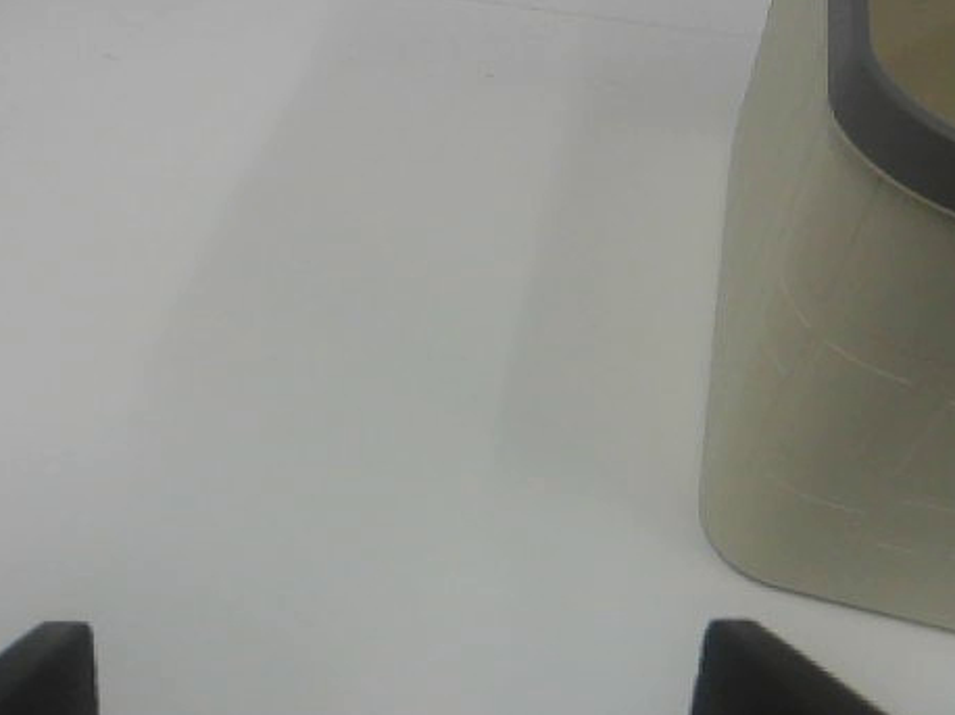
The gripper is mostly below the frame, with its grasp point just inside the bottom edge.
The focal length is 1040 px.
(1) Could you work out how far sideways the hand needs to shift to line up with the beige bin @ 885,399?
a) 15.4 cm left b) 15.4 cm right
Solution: b) 15.4 cm right
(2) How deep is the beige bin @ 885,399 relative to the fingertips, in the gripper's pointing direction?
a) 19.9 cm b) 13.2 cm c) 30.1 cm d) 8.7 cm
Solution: a) 19.9 cm
